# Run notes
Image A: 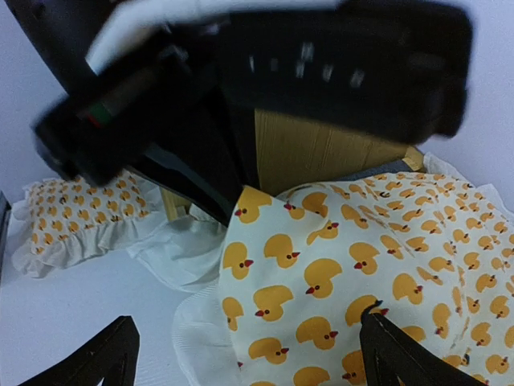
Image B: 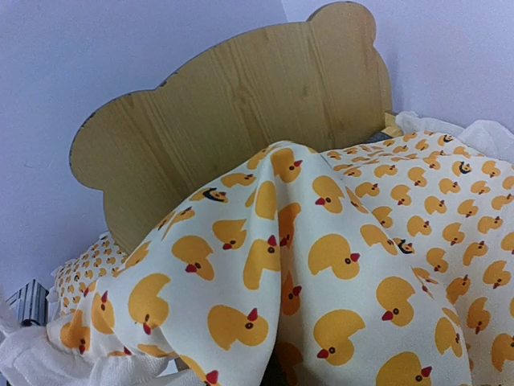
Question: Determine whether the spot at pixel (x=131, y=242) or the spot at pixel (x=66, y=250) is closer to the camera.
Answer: the spot at pixel (x=131, y=242)

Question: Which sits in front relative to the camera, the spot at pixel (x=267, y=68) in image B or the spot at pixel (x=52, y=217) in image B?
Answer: the spot at pixel (x=267, y=68) in image B

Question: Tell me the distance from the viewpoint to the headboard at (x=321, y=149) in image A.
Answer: 314 mm

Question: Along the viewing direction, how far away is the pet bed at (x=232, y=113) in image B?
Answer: 257 mm

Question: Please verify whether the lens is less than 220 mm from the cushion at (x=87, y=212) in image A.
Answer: no

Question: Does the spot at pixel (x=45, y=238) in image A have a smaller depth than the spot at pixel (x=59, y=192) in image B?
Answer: yes

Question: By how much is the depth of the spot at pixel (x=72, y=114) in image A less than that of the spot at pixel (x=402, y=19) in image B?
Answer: 216 mm

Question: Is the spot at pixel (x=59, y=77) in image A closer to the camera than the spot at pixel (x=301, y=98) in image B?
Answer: yes

